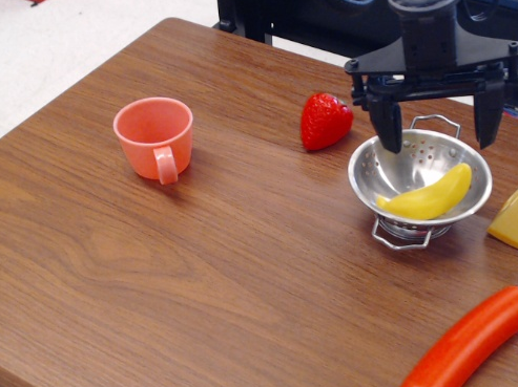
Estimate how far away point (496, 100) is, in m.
0.380
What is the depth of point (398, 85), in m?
0.395
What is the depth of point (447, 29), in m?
0.351
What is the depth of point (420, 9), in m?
0.334
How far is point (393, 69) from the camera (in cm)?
37.8
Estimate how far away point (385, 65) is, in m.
0.381
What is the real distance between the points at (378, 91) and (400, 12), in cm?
6.0
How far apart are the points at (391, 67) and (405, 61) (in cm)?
1.0
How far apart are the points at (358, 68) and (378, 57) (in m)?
0.015
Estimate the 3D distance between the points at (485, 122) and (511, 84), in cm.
2.7
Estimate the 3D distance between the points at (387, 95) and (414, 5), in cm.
7.1
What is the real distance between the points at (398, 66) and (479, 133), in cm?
7.1
